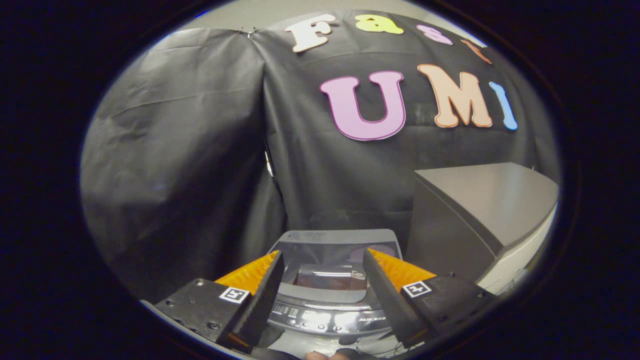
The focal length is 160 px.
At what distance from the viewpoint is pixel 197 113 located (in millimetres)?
218

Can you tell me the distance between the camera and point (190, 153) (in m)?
0.236

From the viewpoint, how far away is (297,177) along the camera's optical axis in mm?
374

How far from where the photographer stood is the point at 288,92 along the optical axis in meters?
0.306

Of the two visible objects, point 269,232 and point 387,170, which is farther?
point 269,232

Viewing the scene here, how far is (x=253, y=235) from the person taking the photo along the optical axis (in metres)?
0.357

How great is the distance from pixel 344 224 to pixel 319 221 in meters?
0.062

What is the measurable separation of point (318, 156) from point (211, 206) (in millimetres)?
268

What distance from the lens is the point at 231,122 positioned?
0.908 ft

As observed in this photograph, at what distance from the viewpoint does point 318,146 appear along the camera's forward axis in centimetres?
34.3

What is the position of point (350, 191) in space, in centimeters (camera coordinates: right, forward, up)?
(5.9, 36.0, -1.2)

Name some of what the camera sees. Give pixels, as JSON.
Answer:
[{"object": "grey-topped cabinet", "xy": [485, 210]}, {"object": "small grey top-loading washing machine", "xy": [330, 310]}]

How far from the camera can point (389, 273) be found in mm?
95

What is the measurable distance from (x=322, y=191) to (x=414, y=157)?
0.720ft

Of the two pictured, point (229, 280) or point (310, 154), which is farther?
point (310, 154)

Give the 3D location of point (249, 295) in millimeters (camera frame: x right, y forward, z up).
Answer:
(-41, 63, -69)

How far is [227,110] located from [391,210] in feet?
1.442

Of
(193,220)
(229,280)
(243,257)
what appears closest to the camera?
(229,280)
